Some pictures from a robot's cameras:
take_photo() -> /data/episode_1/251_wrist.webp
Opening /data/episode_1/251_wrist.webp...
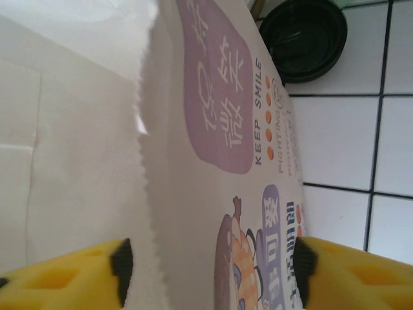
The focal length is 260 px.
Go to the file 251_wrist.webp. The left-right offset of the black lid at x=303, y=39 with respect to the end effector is 10.5 centimetres to the right.
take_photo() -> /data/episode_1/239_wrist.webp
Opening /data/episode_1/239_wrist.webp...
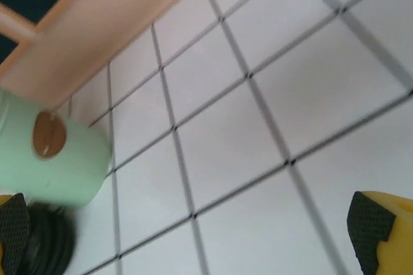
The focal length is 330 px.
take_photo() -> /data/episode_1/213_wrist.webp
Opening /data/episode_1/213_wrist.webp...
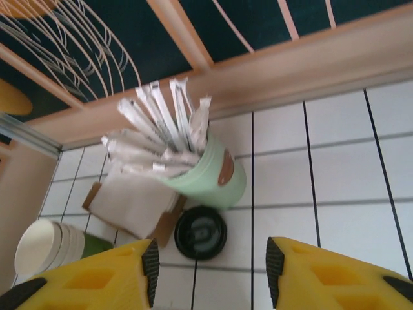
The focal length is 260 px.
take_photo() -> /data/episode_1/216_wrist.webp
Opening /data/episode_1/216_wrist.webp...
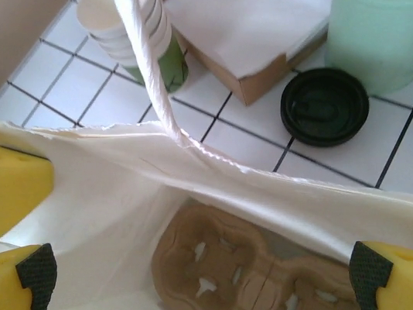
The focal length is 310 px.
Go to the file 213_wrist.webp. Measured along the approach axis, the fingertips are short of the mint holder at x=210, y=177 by 24.5 centimetres.
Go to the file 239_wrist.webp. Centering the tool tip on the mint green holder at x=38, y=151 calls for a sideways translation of 16.0 centimetres to the left.
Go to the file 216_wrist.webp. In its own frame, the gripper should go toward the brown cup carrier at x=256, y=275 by 5.4 centimetres to the right and 15.4 centimetres down.
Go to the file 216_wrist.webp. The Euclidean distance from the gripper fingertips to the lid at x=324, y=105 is 30.0 centimetres.
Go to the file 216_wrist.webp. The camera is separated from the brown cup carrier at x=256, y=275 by 27.4 centimetres.
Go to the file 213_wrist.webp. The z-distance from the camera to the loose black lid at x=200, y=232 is 44.0 centimetres.
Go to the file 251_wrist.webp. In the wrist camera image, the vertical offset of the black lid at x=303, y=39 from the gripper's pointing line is 6.5 centimetres up.
